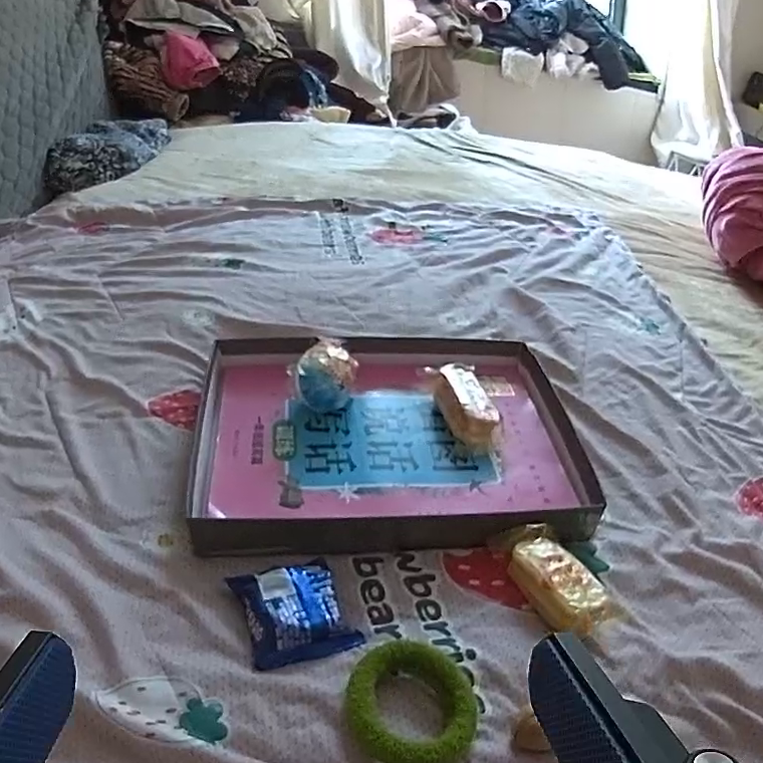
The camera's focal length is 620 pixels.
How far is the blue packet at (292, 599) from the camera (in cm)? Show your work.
Actual span ~ 6.1 cm
Edge pixels: (283, 567), (309, 659)
Span in the image = sqrt((309 - 283)**2 + (659 - 567)**2) = 96 px
Depth = focal length * actual span / span in the image = 620 * 6.1 / 96 = 39.4 cm
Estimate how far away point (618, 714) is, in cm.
8.4
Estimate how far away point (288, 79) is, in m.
1.709
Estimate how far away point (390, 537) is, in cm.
42.5
